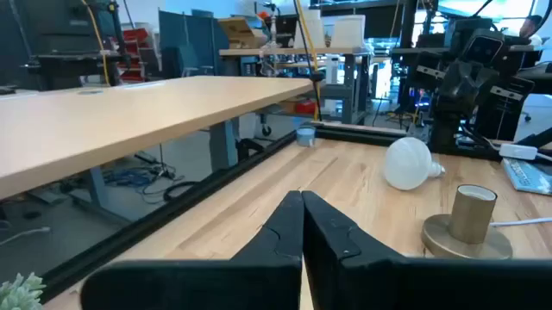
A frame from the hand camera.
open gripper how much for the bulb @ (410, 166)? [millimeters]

84 millimetres.

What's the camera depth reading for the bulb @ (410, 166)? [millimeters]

485 millimetres.

